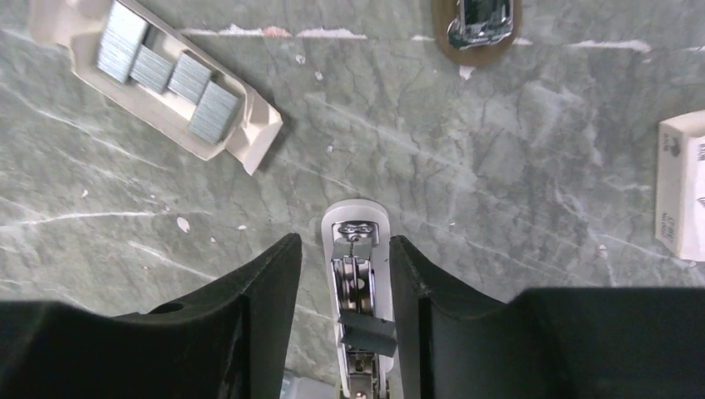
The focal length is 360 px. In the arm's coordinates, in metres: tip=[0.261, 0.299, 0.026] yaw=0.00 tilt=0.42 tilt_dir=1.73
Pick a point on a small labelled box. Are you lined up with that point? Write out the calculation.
Small labelled box: pixel (682, 130)
Spot straight below the gripper: (345, 243)
Offset right in the picture ≈ 0.119 m
Offset up in the picture ≈ 0.048 m
Picture right, in the arm's axes = (cos(yaw), sin(yaw)) = (cos(0.00), sin(0.00)) = (1.000, 0.000)
Picture up, in the arm's axes = (-sin(yaw), cos(yaw)) = (0.000, 1.000)
Move = offset right * picture right + offset up * picture up = 0.119 * (1.000, 0.000) + 0.048 * (0.000, 1.000) = (0.119, 0.048) m
Target = tip + move = (0.261, 0.299) + (0.119, 0.048) = (0.380, 0.347) m
Length of the move = sqrt(0.119^2 + 0.048^2) = 0.128 m
Lined up (within 0.02 m)? 0.128 >= 0.02, so no
